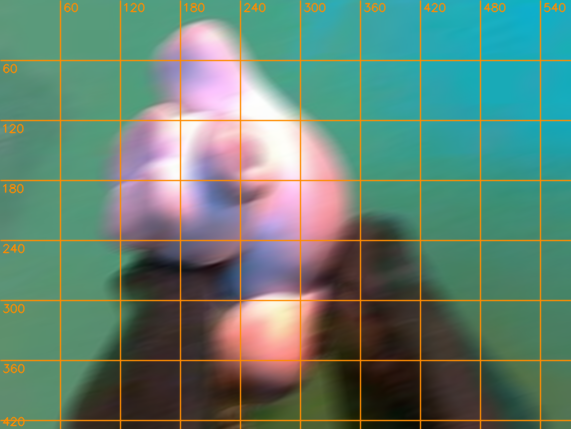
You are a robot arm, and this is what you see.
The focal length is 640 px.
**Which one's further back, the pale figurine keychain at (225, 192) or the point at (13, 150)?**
the point at (13, 150)

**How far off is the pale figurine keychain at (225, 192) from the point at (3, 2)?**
4.0 in

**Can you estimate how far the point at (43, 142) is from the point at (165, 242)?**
3.0 in

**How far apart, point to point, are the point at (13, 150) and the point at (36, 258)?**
1.0 in

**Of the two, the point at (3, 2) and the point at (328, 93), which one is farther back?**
the point at (3, 2)

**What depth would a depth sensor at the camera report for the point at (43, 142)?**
5.6 in

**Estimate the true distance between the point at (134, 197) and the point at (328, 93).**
2.2 in

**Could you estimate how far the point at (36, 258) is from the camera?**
5.6 in

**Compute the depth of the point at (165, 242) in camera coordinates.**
3.2 in

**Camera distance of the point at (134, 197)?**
3.2 in

